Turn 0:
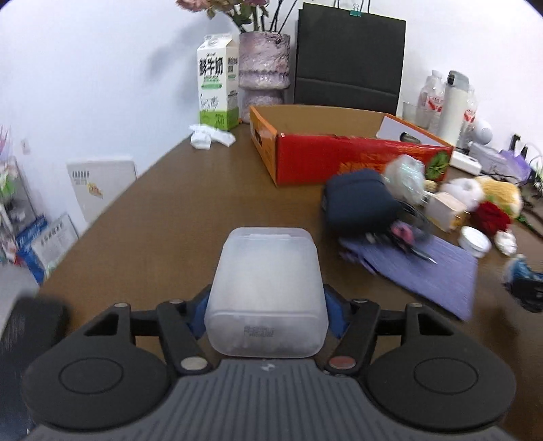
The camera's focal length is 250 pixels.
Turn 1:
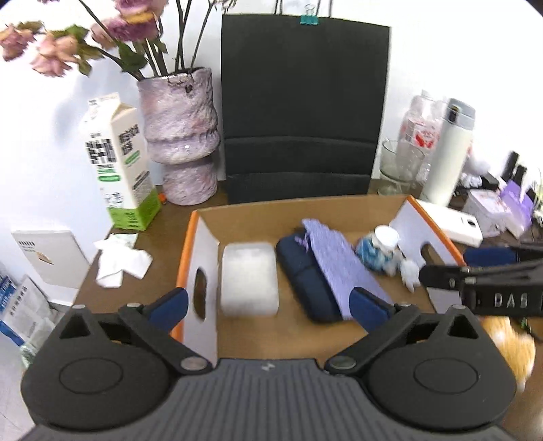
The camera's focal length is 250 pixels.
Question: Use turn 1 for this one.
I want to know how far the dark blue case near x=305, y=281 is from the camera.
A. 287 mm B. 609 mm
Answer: A

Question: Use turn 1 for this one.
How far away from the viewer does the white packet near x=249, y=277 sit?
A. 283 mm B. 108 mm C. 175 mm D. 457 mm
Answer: A

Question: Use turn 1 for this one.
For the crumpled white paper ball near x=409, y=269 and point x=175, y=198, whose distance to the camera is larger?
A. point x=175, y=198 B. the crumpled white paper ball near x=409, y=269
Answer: A

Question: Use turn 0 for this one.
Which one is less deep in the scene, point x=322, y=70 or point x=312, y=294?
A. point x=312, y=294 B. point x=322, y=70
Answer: A

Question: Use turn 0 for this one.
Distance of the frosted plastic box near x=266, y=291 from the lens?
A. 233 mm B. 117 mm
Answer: B

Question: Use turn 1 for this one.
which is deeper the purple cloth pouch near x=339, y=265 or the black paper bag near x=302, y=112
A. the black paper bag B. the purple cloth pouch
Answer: A

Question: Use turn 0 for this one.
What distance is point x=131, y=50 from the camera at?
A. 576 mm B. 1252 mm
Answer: A

